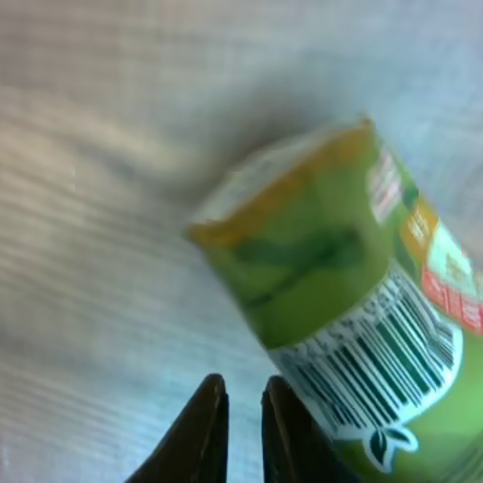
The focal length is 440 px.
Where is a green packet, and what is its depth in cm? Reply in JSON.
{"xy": [388, 329], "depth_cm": 8.0}
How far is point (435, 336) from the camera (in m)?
0.08
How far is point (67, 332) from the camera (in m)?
0.14
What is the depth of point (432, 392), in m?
0.08
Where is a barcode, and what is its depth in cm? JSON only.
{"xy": [373, 369], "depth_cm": 7.9}
